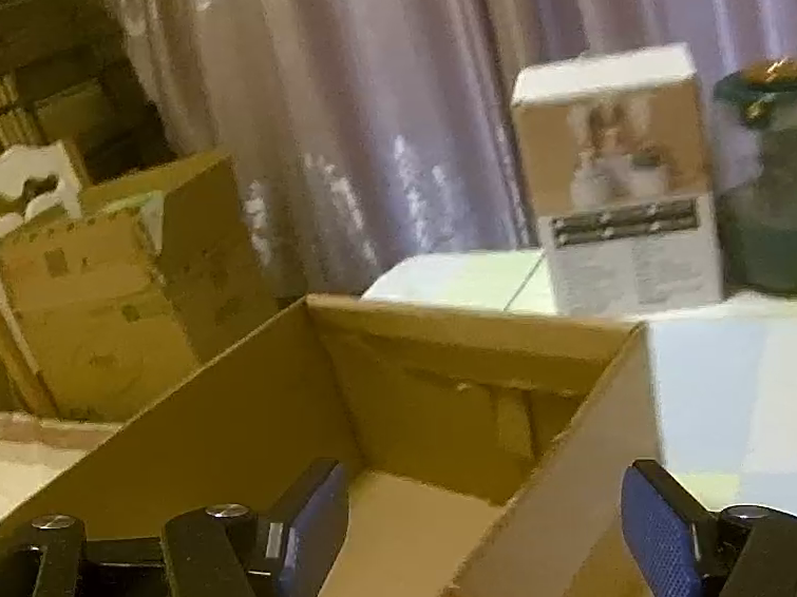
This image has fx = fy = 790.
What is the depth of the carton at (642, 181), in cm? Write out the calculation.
Actual span ≈ 13.1 cm
Endpoints: (529, 197), (708, 172)
Span in the image = √((708 - 529)² + (197 - 172)²) = 181 px
Depth = focal length × actual span / span in the image = 790 × 13.1 / 181 = 57.2 cm
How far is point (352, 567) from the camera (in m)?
0.421
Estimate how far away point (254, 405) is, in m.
0.425
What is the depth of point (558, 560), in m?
0.281
